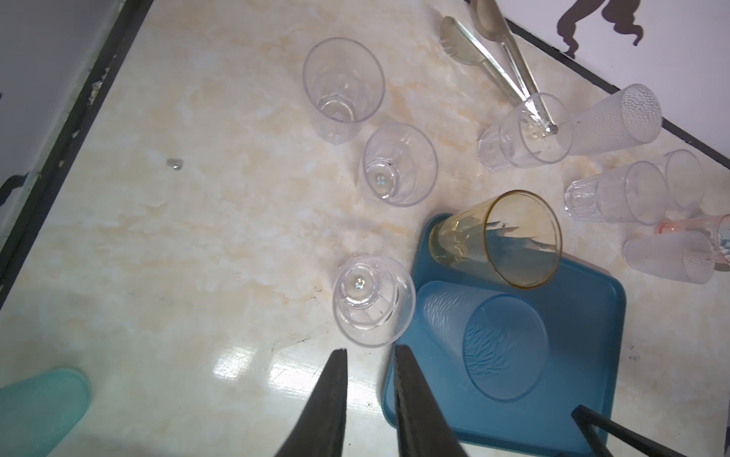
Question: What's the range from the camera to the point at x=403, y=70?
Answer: Roughly 36.4 cm.

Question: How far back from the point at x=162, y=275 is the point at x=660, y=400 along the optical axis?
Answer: Approximately 14.6 cm.

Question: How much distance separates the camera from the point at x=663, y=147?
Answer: About 46.9 cm.

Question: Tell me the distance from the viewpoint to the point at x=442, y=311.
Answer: That's 25.9 cm.

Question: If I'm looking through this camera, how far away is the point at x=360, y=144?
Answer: Somewhere near 34.3 cm.

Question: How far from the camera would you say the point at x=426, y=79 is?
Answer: Maybe 37.2 cm.

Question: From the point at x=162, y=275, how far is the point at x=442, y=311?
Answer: It comes to 30.5 cm.

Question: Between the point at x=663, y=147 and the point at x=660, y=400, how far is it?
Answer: Around 41.3 cm, point to point.

